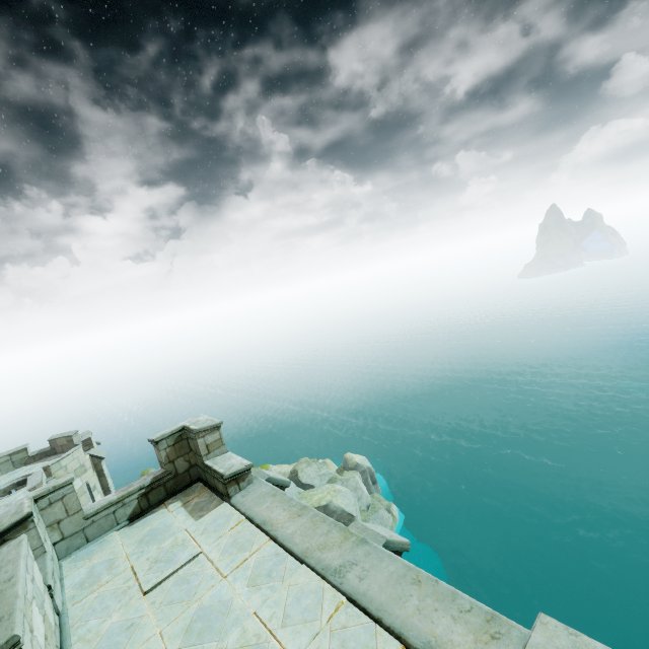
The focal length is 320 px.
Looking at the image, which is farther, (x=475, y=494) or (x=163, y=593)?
(x=475, y=494)

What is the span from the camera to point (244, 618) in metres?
4.10

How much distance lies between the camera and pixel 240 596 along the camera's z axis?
174 inches

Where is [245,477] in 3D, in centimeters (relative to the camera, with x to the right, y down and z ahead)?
(-166, 323, 686)

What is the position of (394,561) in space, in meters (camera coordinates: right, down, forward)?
(0.93, 3.14, 4.30)

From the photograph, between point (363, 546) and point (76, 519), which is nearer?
point (363, 546)

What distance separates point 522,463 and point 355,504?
1209 inches

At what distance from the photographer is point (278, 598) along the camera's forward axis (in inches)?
166

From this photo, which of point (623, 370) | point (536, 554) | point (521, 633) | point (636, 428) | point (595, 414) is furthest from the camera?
point (623, 370)

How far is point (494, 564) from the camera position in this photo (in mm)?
35656

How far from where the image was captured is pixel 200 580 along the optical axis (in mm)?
4859

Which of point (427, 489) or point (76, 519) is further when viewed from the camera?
point (427, 489)

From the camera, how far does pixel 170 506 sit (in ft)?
22.8

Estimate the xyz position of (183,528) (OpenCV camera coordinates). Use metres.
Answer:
(-2.67, 3.85, 6.12)

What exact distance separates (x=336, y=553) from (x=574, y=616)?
4574 cm

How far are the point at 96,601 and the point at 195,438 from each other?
9.56ft

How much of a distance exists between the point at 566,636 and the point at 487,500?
47.3 meters

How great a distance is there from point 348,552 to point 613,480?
192 ft

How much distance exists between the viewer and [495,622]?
334cm

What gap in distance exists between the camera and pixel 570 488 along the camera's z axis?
44.0 meters

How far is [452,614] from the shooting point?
3510 millimetres

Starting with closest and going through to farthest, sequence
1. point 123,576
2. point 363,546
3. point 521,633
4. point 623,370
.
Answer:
point 521,633
point 363,546
point 123,576
point 623,370

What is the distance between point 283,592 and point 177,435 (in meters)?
4.41
